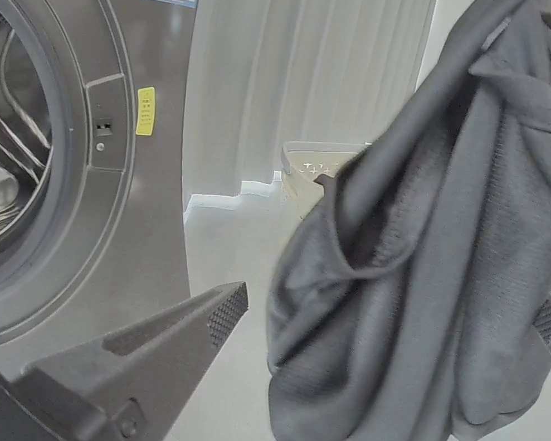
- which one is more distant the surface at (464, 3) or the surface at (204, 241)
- the surface at (464, 3)
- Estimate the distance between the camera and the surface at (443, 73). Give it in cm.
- approximately 7.4 cm
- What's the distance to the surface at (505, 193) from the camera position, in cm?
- approximately 6.9 cm
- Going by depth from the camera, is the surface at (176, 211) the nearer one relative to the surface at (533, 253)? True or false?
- false
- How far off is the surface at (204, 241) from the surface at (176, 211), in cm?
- approximately 52.0 cm
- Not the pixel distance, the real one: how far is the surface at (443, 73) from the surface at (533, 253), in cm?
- approximately 6.6 cm
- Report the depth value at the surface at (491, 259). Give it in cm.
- approximately 7.7 cm
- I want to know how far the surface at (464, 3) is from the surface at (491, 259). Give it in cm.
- approximately 261.0 cm
